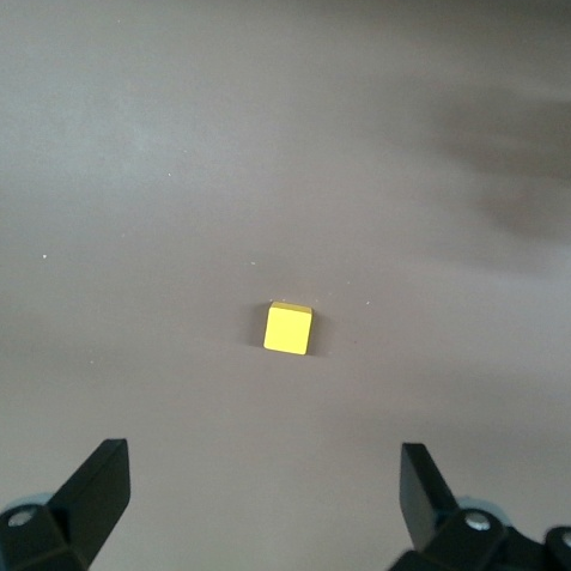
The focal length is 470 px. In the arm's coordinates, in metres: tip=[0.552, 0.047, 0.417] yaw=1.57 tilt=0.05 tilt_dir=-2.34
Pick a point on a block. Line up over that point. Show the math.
Block: pixel (287, 330)
Going straight down, the gripper lands at: (299, 310)
Error right in the image ~ -0.013 m
Error up in the image ~ -0.022 m
Image right, in the arm's axes = (cos(yaw), sin(yaw)) = (cos(1.57), sin(1.57)) = (0.001, 1.000)
Image up, in the arm's axes = (-sin(yaw), cos(yaw)) = (-1.000, 0.001)
Move = error right * image right + error up * image up = -0.013 * (0.001, 1.000) + (-0.022) * (-1.000, 0.001) = (0.022, -0.013) m
New position = tip + move = (0.552, 0.047) + (0.022, -0.013) = (0.574, 0.034) m
Length of the move = sqrt(0.022**2 + (-0.013)**2) = 0.026 m
Lined up before the move (within 0.02 m)? 0.026 >= 0.02, so no
